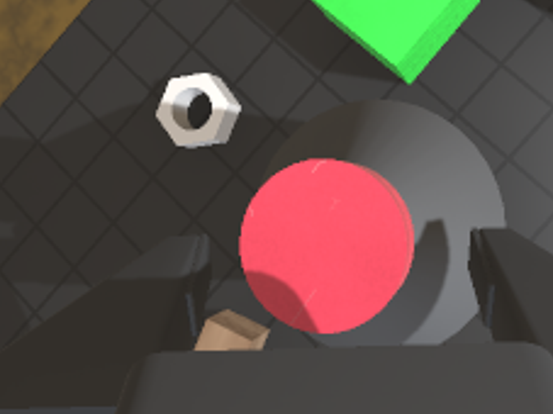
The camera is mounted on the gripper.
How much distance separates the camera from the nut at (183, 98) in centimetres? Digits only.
33.0
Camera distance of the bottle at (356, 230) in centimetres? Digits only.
11.8
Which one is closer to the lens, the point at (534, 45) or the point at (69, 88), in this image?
point at (534, 45)
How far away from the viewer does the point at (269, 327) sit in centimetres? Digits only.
32.9
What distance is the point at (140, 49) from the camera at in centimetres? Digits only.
34.6
